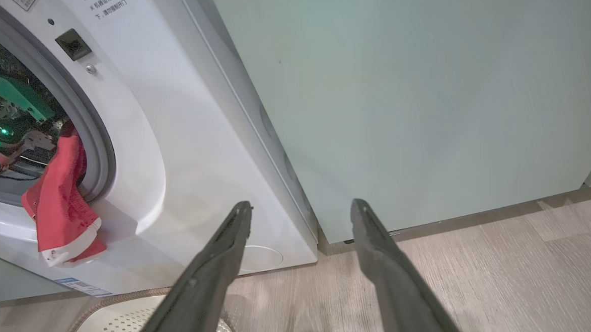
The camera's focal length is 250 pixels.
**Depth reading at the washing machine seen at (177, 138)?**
approximately 26.1cm

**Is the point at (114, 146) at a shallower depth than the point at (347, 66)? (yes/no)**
no

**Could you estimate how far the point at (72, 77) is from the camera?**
approximately 23.5cm

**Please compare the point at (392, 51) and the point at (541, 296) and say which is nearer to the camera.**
the point at (392, 51)

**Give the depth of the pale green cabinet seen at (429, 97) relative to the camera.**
approximately 24.3cm

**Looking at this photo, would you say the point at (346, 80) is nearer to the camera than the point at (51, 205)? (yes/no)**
yes

